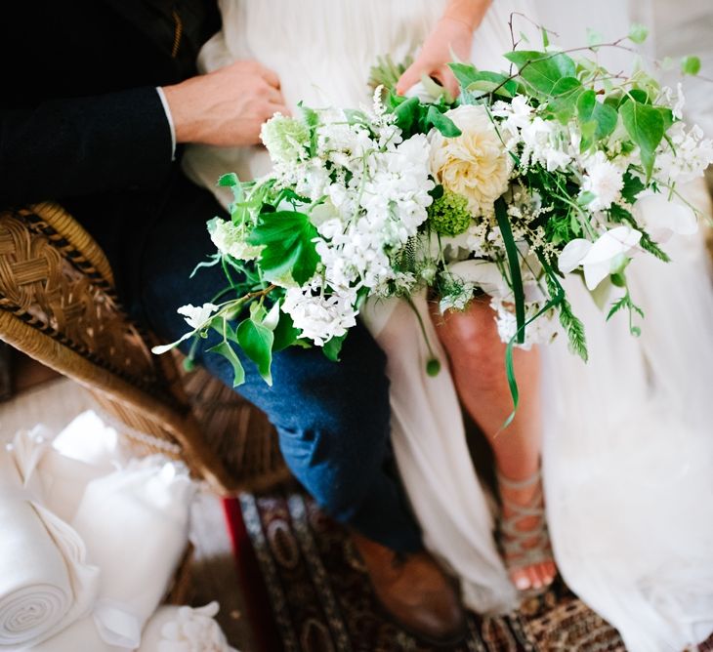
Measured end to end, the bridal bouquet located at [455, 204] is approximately 58.1 centimetres.
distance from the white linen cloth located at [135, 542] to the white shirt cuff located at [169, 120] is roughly 52.7 centimetres
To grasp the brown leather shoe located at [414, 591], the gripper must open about 10.2 centimetres.
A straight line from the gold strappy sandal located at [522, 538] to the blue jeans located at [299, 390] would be 49.0 centimetres long.
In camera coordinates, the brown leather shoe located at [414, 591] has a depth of 143.7 centimetres.
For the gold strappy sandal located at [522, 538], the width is 6.9 centimetres.
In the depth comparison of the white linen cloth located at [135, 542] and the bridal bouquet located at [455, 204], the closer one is the bridal bouquet.
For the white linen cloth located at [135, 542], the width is 13.9 centimetres.
